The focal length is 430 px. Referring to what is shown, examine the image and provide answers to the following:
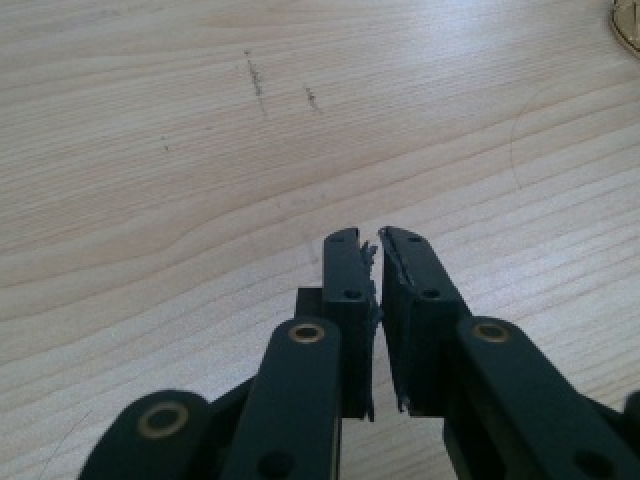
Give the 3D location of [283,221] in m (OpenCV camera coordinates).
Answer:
(-0.013, -0.007, 0.155)

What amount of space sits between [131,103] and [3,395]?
0.118 meters

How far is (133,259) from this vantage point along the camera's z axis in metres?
0.150

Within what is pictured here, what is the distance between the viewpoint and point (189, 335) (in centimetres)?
13.8

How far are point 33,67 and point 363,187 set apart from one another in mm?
160

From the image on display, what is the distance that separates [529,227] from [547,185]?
2.0 centimetres

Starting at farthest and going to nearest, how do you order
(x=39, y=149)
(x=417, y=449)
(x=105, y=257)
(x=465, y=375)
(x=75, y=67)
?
1. (x=75, y=67)
2. (x=39, y=149)
3. (x=105, y=257)
4. (x=417, y=449)
5. (x=465, y=375)

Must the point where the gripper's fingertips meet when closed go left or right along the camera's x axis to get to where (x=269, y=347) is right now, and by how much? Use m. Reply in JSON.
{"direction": "left", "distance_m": 0.020}

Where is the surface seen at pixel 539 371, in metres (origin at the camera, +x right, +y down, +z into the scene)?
(0.031, 0.019, 0.061)

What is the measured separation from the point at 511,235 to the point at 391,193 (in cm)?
4.4

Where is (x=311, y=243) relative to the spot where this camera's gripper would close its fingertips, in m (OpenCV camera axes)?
(-0.015, -0.005, 0.039)

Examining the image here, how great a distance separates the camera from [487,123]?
17.3 cm

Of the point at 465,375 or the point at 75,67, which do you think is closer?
the point at 465,375

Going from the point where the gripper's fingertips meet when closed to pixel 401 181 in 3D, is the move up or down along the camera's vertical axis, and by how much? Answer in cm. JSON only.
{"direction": "up", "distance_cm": 2.9}

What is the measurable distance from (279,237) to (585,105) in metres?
0.137

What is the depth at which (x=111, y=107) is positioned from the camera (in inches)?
7.19

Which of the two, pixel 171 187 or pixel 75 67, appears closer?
pixel 171 187

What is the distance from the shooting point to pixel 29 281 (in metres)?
0.148

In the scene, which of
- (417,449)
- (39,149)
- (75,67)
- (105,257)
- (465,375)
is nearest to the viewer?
(465,375)

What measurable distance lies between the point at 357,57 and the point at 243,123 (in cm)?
6.0

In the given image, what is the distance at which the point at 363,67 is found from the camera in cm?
18.9

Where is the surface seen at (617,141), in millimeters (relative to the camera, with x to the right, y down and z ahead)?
(116, -39, 167)

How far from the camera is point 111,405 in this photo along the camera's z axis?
129mm

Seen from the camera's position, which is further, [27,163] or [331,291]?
[27,163]

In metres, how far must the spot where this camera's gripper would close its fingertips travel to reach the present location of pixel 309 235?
0.044

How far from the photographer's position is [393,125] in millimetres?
174

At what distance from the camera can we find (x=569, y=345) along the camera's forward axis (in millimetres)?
132
